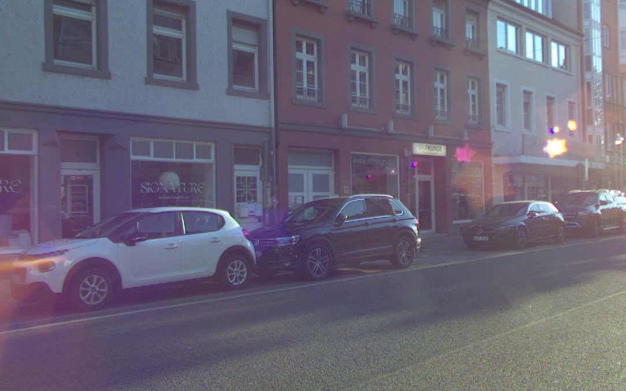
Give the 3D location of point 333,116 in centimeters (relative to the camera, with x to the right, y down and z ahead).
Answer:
(64, -241, 1797)

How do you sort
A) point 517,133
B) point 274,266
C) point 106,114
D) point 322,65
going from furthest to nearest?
point 517,133 > point 322,65 > point 106,114 > point 274,266

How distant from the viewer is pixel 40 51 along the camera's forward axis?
12.0 metres

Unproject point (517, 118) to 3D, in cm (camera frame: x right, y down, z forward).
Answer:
(934, -343, 2618)

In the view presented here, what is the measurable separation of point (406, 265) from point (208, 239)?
5088mm

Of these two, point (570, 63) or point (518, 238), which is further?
point (570, 63)

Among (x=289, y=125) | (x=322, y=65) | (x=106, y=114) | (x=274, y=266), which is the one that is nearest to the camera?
(x=274, y=266)

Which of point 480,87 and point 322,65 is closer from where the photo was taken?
point 322,65

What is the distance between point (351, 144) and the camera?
1848 cm

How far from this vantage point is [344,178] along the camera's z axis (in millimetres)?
18227

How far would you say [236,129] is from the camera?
50.5ft

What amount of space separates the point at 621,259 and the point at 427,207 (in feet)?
32.3

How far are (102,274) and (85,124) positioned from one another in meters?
5.29

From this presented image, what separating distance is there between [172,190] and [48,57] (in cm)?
412

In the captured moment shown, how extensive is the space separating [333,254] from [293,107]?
6718mm

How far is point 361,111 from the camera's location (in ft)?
62.0

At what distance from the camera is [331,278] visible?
11455 millimetres

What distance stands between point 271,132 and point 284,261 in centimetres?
613

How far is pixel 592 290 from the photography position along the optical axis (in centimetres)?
874

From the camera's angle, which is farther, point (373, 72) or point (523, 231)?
point (373, 72)

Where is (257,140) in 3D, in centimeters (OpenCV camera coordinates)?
(-153, -148, 1590)

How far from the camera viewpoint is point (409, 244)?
513 inches

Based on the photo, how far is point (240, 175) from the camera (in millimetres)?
15708
